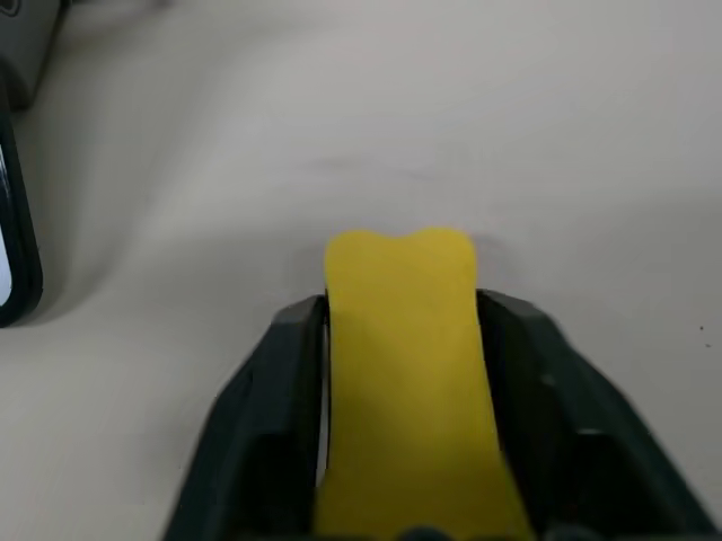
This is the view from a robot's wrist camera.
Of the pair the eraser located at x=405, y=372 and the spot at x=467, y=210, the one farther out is the spot at x=467, y=210.
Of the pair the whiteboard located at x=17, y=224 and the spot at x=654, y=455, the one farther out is the whiteboard located at x=17, y=224.
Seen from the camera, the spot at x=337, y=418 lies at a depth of 3 inches.
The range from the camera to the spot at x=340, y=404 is 3 inches.
